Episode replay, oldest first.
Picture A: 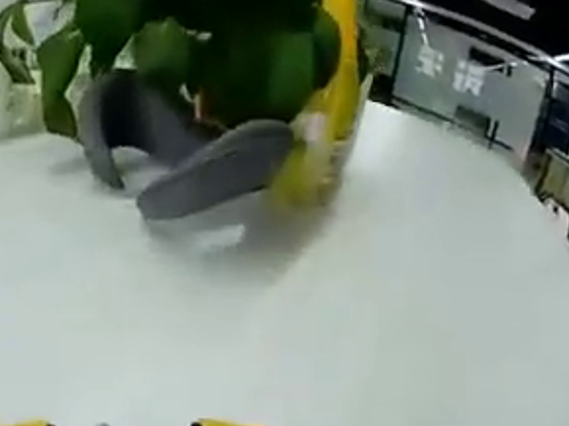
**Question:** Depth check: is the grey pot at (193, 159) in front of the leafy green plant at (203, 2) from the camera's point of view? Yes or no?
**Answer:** Yes

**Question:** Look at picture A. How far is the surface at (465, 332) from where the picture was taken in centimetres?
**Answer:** 26.2

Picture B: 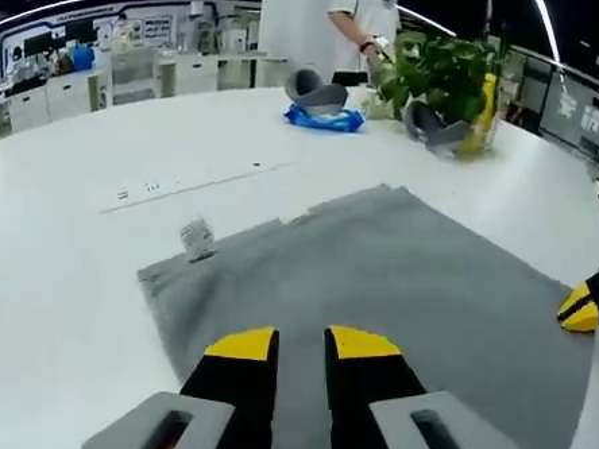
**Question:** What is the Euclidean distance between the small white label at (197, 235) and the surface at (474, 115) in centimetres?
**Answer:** 62.9

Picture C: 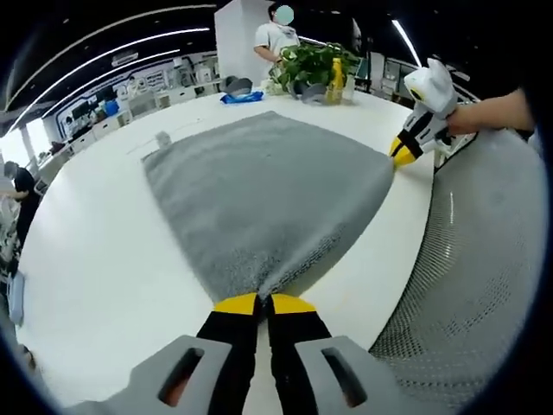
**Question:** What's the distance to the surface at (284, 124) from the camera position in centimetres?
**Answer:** 37.1

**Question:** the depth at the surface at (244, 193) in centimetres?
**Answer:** 19.9

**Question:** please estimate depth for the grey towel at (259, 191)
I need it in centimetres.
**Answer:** 20.1

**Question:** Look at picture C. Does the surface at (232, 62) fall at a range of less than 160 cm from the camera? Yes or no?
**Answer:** No

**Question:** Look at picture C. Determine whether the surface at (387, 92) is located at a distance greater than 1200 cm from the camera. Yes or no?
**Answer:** No

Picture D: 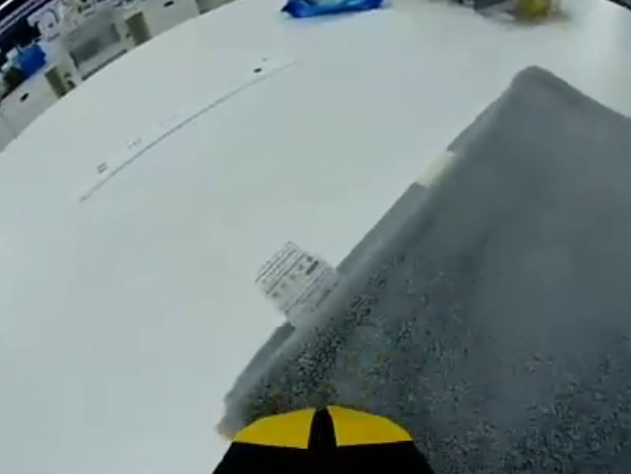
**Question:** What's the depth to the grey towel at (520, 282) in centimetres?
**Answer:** 12.6

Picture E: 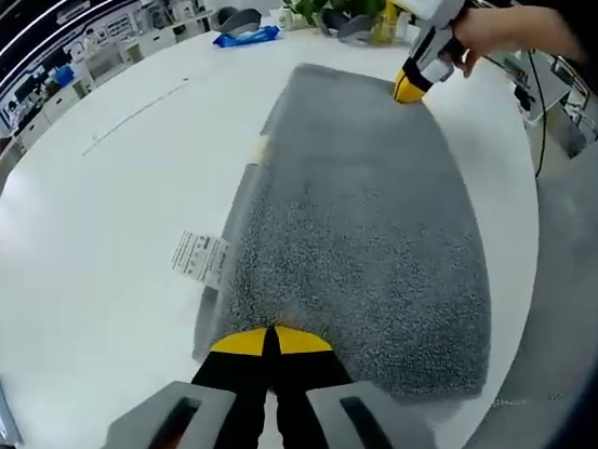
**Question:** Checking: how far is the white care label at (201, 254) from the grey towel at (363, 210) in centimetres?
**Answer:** 11.1

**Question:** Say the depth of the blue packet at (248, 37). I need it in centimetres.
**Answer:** 43.9

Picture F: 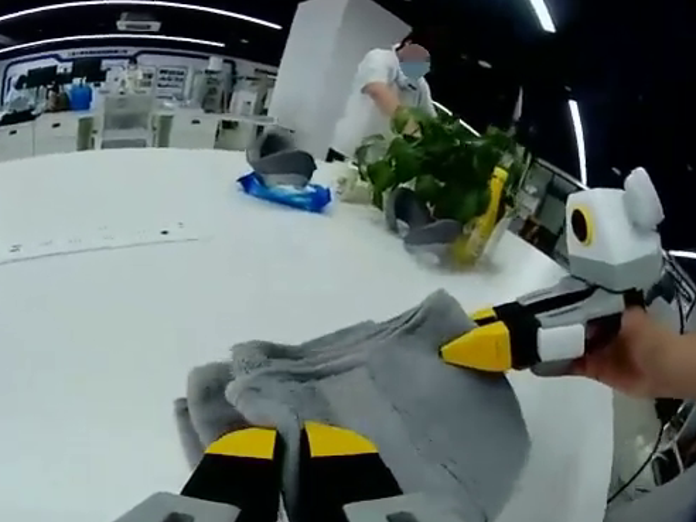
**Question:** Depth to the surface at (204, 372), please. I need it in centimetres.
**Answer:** 12.0

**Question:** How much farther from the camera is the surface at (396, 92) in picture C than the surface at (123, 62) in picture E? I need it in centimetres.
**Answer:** 350.4

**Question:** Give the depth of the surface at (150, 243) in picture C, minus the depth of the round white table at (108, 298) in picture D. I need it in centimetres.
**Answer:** -3.2

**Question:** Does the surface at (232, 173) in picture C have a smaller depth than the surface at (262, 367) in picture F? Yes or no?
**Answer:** No

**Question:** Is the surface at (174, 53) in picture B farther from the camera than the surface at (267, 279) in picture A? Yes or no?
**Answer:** Yes

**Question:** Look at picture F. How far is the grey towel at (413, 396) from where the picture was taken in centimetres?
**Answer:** 14.4

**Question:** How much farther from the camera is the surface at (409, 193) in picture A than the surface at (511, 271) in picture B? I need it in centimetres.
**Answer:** 24.8

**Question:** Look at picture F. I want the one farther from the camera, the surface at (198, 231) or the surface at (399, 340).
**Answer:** surface at (198, 231)

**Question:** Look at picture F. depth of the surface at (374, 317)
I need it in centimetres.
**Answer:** 31.3

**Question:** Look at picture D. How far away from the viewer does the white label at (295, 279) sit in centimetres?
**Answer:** 17.2

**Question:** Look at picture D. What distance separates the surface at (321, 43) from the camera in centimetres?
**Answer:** 38.3

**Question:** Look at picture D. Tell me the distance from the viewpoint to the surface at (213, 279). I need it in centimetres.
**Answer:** 18.2

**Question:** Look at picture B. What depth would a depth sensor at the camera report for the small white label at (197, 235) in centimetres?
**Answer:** 23.4

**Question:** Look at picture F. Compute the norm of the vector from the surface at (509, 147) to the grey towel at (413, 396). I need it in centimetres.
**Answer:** 62.5

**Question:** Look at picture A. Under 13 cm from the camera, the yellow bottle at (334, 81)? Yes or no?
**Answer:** No

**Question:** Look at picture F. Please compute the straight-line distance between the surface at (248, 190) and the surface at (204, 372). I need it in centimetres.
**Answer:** 47.0

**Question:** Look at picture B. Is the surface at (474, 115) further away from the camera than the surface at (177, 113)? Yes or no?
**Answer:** No

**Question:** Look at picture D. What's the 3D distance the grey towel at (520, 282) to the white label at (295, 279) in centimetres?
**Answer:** 11.0

